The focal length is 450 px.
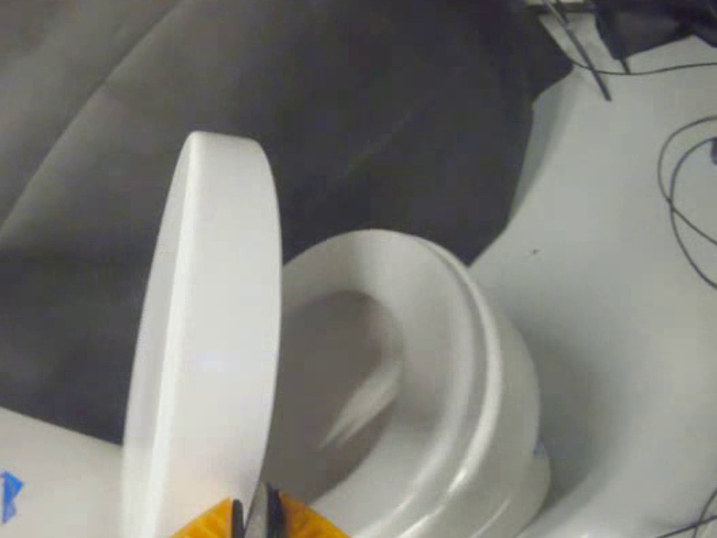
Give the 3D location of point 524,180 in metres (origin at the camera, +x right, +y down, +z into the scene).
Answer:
(0.335, -0.207, 0.835)

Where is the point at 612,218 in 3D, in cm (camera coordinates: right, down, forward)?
(41.8, -10.8, 63.9)

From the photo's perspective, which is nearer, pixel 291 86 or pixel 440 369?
pixel 440 369

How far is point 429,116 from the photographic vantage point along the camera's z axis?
2.156ft

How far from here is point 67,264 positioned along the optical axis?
22.29 inches

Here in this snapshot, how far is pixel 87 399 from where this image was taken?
682 millimetres

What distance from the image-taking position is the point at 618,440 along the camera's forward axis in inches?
17.05

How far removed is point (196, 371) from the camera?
0.12 meters

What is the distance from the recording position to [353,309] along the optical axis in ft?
1.25

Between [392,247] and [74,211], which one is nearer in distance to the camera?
[392,247]

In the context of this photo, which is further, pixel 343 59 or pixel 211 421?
pixel 343 59

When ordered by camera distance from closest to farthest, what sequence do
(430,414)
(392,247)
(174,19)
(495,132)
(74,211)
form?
(430,414) → (392,247) → (174,19) → (74,211) → (495,132)

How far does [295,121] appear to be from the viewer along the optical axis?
1.913ft

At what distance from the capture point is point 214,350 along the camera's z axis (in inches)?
5.03

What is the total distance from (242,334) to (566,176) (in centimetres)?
79.6

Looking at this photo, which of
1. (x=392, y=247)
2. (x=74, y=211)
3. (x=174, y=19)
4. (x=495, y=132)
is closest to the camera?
(x=392, y=247)

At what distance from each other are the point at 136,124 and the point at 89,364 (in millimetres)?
475

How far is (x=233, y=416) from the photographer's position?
0.408 ft

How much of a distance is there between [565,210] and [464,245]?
0.20 m

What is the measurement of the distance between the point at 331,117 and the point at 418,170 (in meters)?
0.17

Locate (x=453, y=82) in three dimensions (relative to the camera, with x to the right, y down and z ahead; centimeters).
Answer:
(16.9, -34.5, 65.7)

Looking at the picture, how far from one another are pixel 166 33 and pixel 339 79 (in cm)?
24.1

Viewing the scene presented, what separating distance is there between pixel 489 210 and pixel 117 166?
0.60 metres
